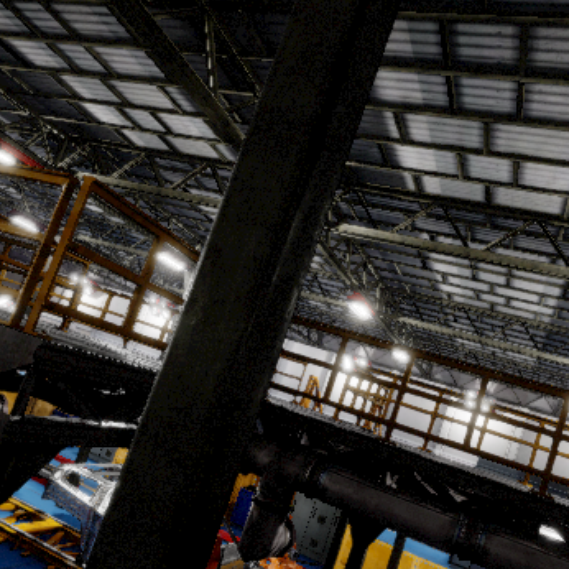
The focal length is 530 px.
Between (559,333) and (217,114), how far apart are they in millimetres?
13694

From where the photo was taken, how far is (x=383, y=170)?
10.6 m

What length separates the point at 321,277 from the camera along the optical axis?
20726 mm

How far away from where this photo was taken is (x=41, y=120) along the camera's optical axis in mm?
14650

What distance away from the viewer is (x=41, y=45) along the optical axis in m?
11.0

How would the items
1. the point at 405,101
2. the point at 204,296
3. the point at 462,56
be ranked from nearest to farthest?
1. the point at 204,296
2. the point at 462,56
3. the point at 405,101

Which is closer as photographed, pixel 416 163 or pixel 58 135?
pixel 416 163

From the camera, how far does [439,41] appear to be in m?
6.89

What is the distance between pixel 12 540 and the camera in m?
10.1

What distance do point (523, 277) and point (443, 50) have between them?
807 cm

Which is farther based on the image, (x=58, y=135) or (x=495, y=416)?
(x=58, y=135)

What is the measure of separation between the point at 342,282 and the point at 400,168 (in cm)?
1033

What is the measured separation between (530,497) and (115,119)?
38.8 ft

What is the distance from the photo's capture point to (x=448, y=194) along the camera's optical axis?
1059 centimetres

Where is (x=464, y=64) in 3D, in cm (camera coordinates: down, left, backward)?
(-283, -239, -709)

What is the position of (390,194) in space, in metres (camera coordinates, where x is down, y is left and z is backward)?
(-1.82, -2.26, -11.15)

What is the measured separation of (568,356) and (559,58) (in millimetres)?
15595

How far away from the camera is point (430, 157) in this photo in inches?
375

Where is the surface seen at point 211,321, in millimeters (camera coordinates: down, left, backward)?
(195, 351, -2632)

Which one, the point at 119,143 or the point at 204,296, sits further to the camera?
the point at 119,143

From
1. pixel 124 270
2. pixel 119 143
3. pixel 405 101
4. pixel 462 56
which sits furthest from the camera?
pixel 119 143

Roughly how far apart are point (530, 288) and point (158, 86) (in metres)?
10.3

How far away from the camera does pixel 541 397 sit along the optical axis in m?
28.8
